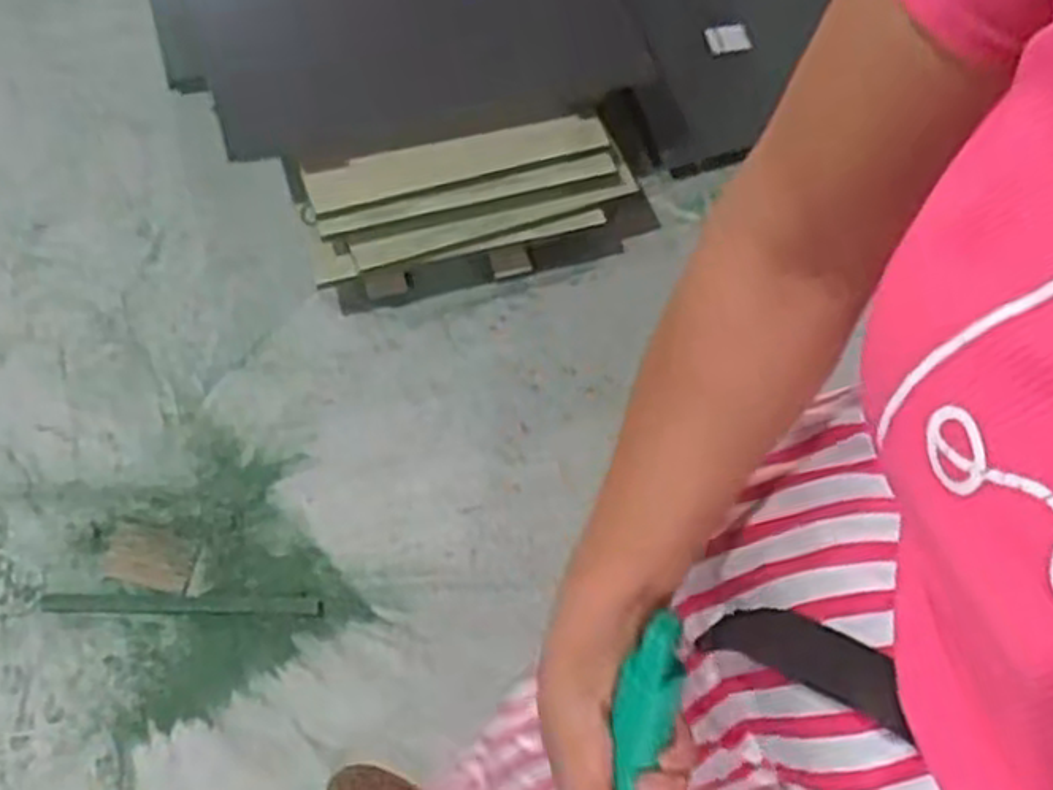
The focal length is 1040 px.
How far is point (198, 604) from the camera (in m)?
1.165
